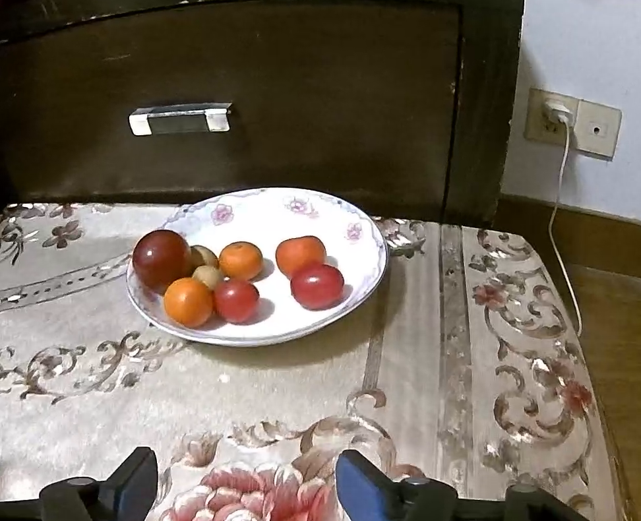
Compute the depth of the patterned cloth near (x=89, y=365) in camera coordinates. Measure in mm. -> 292mm from the camera.
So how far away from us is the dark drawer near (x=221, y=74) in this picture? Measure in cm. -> Roughly 37.4cm from the viewpoint.
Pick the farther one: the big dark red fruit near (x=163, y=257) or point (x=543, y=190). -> Point (x=543, y=190) is deeper.
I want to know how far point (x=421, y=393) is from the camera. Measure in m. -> I'd estimate 0.269m.
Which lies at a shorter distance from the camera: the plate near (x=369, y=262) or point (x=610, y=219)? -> That's the plate near (x=369, y=262).
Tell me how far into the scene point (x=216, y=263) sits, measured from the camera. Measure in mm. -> The depth is 342mm.
